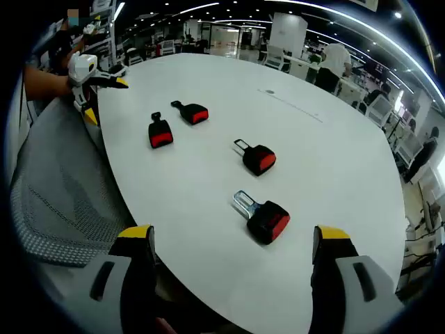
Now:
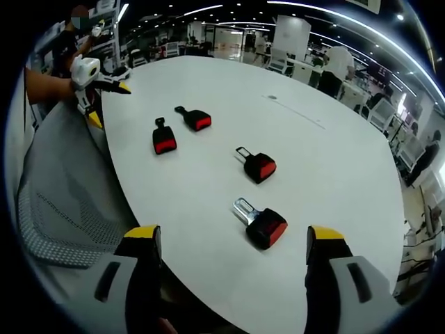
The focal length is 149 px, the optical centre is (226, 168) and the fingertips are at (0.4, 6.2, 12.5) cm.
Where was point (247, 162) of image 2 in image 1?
[245, 154]
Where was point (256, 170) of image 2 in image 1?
[256, 162]
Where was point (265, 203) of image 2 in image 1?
[265, 196]
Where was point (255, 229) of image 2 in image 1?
[257, 223]
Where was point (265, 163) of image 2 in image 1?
[264, 155]
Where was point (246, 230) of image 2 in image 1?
[247, 224]
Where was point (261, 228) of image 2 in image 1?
[263, 222]
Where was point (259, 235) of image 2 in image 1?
[261, 229]
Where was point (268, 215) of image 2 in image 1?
[269, 208]
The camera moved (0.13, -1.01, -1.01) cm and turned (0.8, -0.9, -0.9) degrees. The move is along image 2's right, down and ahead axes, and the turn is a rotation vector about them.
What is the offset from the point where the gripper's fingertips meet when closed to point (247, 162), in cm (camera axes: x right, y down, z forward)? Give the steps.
Same point in image 1: (245, 154)
Lens distortion: small
Corrected for the turn = (245, 154) rotated by (-0.8, 0.9, 0.9) degrees = (248, 156)
Disparity in y = 156 - 162 = -6 px, too small to triangulate
Estimated depth ≈ 29.2 cm
Right of the camera = (x - centre x) * depth / focal length = (247 - 226) * 29.2 / 149 = 4.1 cm
Down from the camera = (y - centre y) * depth / focal length = (162 - 168) * 29.2 / 149 = -1.2 cm
From the fingertips = (right, down, depth) - fingertips = (4.1, -1.2, 29.2) - (0.4, 6.2, 12.5) = (3.7, -7.4, 16.7) cm
Is that point where the fingertips would close? no
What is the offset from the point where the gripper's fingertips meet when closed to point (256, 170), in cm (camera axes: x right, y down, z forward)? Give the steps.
Same point in image 1: (256, 162)
Lens distortion: small
Corrected for the turn = (256, 162) rotated by (-0.8, 0.9, 0.9) degrees = (259, 165)
Disparity in y = 165 - 170 = -5 px, too small to triangulate
Estimated depth ≈ 27.2 cm
Right of the camera ≈ 5.6 cm
Down from the camera ≈ 0.5 cm
From the fingertips = (right, down, depth) - fingertips = (5.6, 0.5, 27.2) - (0.4, 6.2, 12.5) = (5.2, -5.7, 14.7) cm
Is that point where the fingertips would close? no
